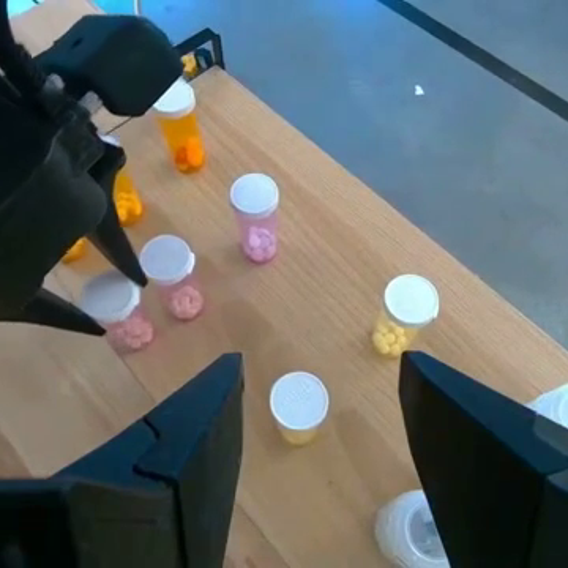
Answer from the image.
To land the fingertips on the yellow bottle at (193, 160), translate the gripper seven centimetres left, one centimetre up and twenty-seven centimetres forward.
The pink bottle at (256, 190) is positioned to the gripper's left.
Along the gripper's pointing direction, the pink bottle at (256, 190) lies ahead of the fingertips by eighteen centimetres.
